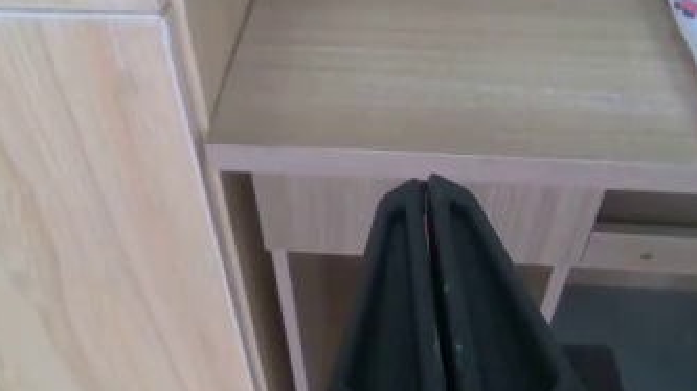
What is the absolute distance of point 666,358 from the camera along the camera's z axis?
1.089 m

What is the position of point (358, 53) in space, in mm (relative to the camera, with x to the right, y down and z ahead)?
(9, -114, 581)

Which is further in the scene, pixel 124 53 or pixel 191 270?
pixel 191 270

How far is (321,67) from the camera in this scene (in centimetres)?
56.7

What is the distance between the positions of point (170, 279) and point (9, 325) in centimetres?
20.1

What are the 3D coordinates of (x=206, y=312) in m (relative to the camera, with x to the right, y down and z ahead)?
(-0.137, 0.116, 0.675)

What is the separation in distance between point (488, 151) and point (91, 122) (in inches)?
10.97

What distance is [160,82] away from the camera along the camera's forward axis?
460mm

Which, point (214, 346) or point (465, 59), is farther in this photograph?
point (214, 346)

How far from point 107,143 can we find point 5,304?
26.8 centimetres

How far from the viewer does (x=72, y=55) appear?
44.4 cm

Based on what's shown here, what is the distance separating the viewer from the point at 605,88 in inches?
21.95

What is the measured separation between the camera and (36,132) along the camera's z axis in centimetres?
49.4

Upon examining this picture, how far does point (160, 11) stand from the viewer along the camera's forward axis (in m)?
0.424

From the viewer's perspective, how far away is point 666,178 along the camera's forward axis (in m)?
0.510

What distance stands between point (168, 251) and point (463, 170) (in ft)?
0.855

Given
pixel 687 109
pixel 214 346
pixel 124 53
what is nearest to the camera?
pixel 124 53

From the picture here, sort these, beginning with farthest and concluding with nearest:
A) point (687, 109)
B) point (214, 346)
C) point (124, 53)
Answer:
point (214, 346)
point (687, 109)
point (124, 53)

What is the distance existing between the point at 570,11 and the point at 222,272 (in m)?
0.384

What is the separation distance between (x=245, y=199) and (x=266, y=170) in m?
0.089

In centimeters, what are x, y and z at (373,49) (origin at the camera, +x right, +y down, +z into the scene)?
(2.1, -11.8, 58.4)

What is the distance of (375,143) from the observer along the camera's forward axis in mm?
511

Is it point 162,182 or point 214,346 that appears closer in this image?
point 162,182
